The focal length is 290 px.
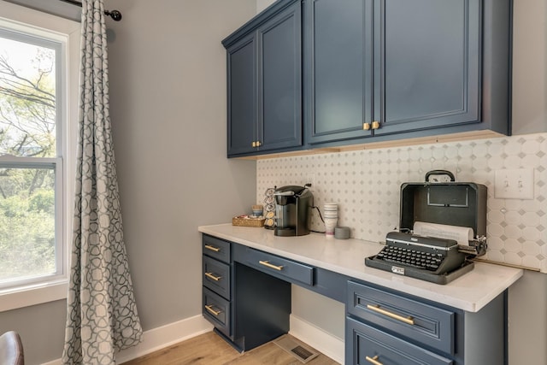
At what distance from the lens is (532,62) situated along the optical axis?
1.20 m

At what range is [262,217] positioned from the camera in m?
2.43

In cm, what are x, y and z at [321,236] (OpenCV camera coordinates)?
(33, 37, 196)

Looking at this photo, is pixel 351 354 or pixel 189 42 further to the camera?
pixel 189 42

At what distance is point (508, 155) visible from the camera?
126cm

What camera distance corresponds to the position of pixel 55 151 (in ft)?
5.92

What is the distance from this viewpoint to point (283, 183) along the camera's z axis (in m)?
2.39

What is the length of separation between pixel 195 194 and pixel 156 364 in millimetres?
1206

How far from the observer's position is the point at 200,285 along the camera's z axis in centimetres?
234

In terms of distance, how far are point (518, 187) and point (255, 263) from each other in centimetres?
138

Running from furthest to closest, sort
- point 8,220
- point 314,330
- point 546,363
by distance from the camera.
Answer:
point 314,330 → point 8,220 → point 546,363

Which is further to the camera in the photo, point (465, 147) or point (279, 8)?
point (279, 8)

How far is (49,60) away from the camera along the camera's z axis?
1.79 metres

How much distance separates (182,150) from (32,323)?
1418mm

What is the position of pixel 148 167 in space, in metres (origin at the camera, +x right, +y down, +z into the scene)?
(-0.92, -0.11, 2.09)

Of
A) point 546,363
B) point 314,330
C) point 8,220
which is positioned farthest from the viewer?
point 314,330

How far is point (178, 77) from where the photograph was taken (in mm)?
2227

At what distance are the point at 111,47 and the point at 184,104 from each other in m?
0.59

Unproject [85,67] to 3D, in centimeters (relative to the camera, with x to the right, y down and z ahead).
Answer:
(-114, -69, 172)

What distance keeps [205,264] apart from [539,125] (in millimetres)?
2180

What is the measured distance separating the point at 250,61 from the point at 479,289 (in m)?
2.00

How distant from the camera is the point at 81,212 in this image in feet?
5.50

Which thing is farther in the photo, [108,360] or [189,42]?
[189,42]
